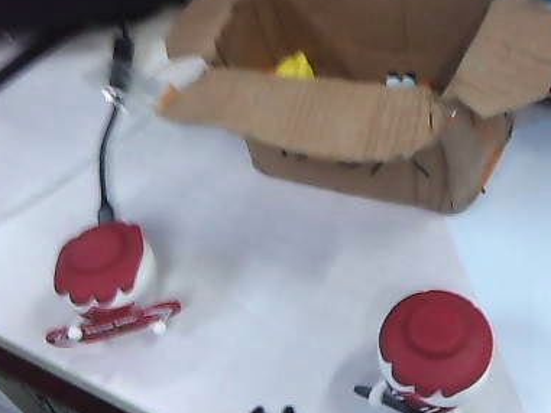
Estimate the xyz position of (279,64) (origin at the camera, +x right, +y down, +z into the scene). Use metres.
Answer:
(0.004, -0.125, 0.573)

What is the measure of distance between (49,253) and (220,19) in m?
0.236

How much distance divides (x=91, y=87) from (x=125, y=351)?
12.83 inches

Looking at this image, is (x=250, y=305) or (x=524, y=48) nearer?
(x=524, y=48)

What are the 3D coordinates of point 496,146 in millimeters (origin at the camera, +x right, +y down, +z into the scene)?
(174, -47, 502)

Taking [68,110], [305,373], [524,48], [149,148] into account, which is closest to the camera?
[524,48]

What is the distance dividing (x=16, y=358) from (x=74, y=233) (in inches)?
4.12

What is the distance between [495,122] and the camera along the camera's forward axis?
18.83 inches

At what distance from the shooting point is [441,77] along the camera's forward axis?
51.9 cm

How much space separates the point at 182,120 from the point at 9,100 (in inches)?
13.78

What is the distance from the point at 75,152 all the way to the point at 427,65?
0.337 metres

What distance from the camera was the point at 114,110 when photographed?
0.669 m

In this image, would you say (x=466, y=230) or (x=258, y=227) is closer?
(x=466, y=230)

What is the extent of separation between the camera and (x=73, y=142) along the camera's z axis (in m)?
0.648

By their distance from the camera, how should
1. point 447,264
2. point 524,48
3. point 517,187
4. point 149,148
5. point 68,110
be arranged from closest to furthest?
1. point 524,48
2. point 447,264
3. point 517,187
4. point 149,148
5. point 68,110

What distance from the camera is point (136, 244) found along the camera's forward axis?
46.0cm

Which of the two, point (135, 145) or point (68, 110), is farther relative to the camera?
point (68, 110)

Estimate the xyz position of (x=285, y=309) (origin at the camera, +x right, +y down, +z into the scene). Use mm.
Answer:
(8, 74, 481)

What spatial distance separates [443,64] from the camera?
0.511 metres

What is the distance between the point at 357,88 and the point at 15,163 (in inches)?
14.52

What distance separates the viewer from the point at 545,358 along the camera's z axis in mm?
419

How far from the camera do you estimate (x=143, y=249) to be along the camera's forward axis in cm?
46.0

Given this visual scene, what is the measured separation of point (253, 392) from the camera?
444mm
